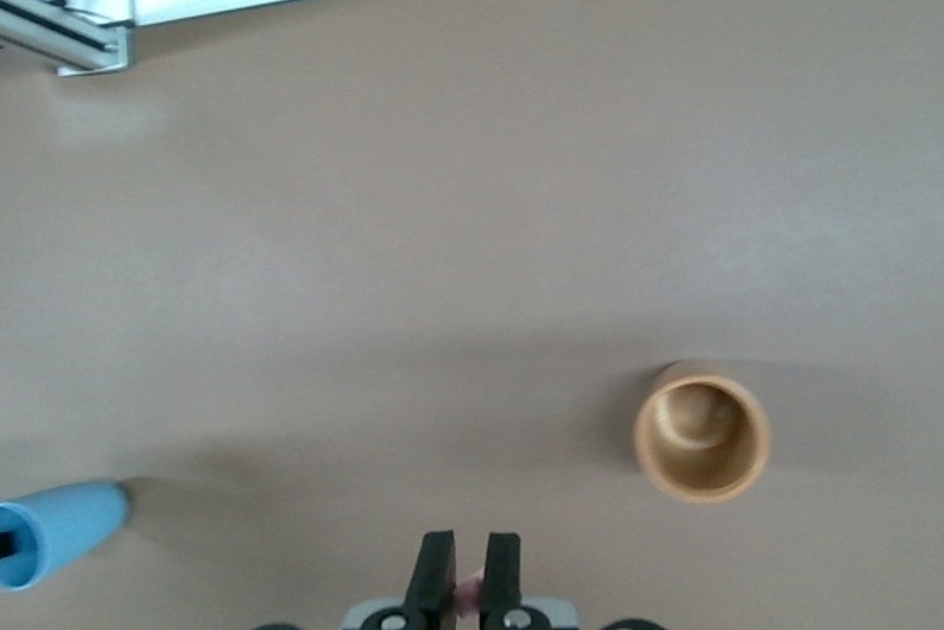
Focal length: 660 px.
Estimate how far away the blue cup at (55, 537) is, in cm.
60.0
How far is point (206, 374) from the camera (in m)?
0.649
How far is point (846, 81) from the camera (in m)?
0.491
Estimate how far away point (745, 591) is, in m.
0.534
